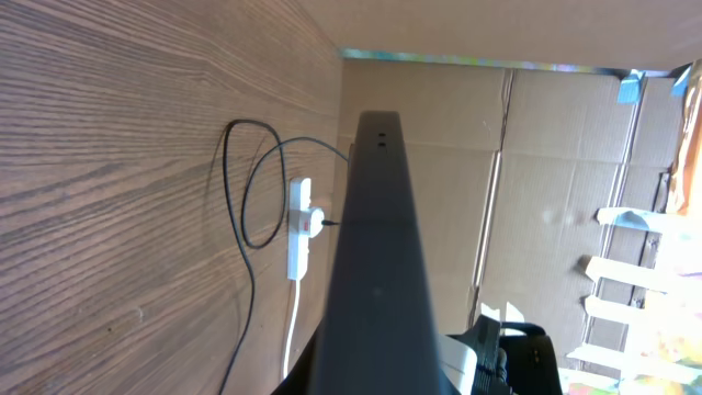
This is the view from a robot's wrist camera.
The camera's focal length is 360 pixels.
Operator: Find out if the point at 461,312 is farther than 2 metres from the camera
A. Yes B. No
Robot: B.
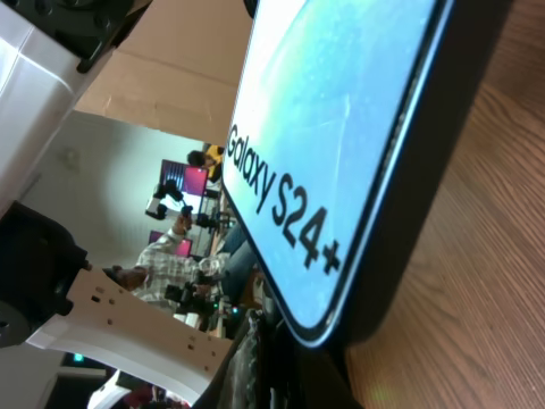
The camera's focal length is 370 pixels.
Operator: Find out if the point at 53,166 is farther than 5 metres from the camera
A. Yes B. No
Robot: B.
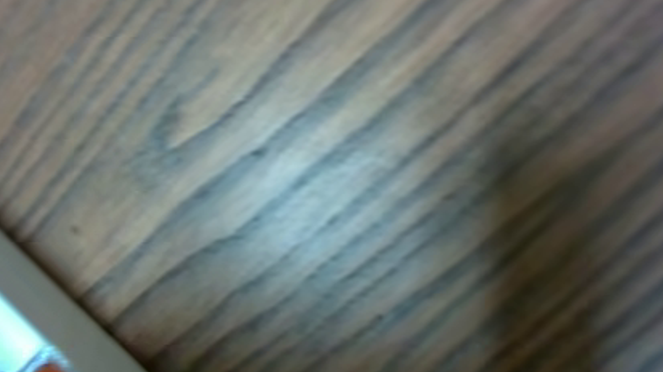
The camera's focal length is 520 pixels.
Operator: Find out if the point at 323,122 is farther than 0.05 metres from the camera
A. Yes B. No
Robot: A.
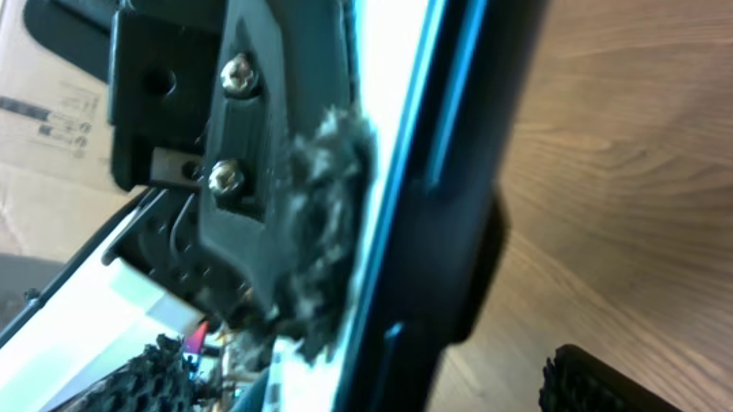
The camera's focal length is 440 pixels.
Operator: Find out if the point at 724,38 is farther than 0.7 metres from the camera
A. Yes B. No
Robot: B.
